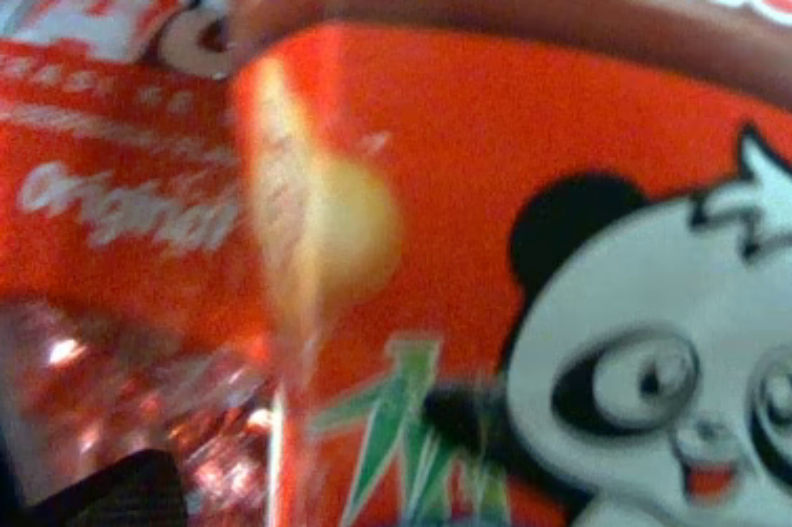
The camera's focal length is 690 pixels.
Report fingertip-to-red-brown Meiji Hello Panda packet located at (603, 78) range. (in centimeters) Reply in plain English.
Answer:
Straight-line range from the fingertips to the red-brown Meiji Hello Panda packet located at (603, 78): 6.1 cm.
